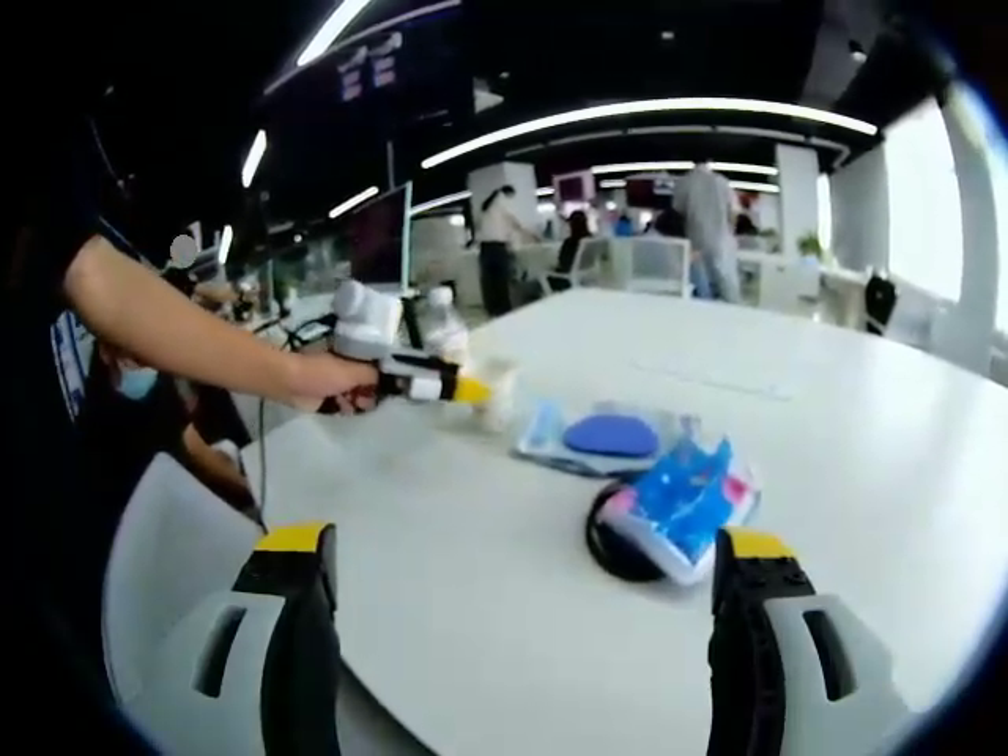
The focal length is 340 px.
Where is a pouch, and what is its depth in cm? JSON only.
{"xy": [607, 438], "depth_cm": 37.5}
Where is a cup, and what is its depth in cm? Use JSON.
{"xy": [503, 397], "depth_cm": 42.9}
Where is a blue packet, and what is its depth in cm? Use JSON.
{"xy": [690, 496], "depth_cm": 24.1}
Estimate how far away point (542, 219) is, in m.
4.957
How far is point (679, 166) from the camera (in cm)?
428.2
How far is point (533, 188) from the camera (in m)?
4.791
